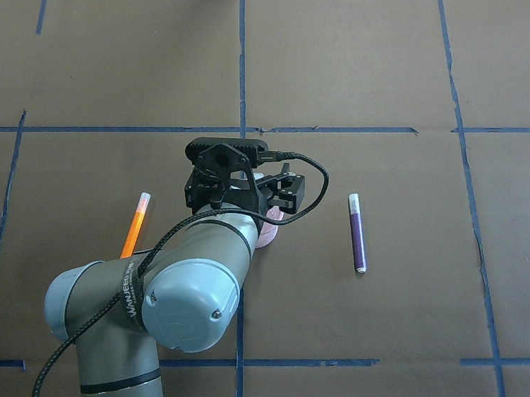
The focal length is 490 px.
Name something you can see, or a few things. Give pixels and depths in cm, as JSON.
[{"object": "purple highlighter pen", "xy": [354, 199], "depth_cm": 85.2}]
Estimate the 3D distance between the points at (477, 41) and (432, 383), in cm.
64.9
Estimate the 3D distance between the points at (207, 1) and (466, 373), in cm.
82.3
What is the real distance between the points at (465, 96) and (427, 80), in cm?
7.6
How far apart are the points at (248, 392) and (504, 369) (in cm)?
39.5
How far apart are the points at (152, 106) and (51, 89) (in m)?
0.20
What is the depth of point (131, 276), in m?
0.44
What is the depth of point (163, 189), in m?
0.86
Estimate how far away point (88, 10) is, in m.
0.98
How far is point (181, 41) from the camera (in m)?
0.96
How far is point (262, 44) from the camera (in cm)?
96.5
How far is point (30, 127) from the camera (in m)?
0.90
